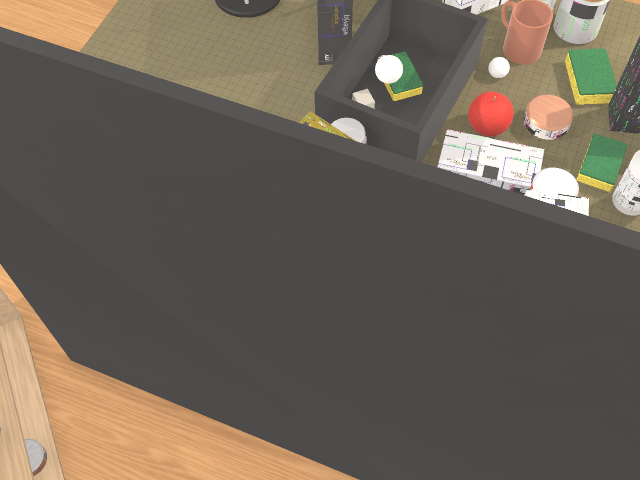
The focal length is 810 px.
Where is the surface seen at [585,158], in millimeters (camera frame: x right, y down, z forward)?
(470, -144, 1430)

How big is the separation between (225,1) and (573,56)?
70.3 cm

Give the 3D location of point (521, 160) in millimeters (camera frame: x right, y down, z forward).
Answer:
(354, -140, 1417)

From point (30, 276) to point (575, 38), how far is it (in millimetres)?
1176

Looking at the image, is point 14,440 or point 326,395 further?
point 14,440

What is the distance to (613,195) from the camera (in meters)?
1.415

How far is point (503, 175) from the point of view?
1.402 metres

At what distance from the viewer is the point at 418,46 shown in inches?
63.15

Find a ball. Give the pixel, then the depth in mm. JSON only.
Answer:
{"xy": [499, 67], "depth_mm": 1532}

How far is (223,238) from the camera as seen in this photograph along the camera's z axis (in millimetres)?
1113

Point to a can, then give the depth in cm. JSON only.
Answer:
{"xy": [548, 117], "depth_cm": 146.9}

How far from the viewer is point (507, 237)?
841 millimetres

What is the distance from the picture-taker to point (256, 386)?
161.4cm

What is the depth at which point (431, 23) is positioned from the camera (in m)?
1.538

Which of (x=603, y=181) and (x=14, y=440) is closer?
(x=603, y=181)

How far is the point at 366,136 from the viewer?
56.13 inches

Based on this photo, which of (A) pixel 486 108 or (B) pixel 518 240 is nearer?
(B) pixel 518 240

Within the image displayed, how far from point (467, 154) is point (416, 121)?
136 mm

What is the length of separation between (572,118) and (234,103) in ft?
2.692
